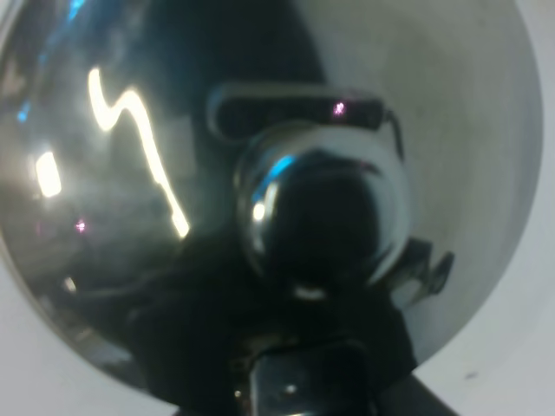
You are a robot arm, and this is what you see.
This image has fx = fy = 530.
> Could you estimate how far pixel 3,378 is from the camera?
8.6 inches.
> Is pixel 30,338 nearer the camera than pixel 453,352, or is it the reverse?
Pixel 30,338.
> Work out how far pixel 489,402 is from pixel 539,381.
1.7 inches.
> In this photo, does pixel 539,381 lie less than 20 inches from the point the shot was taken from?
Yep.
> If I'm looking through this camera, how far away is pixel 489,402?
13.8 inches.
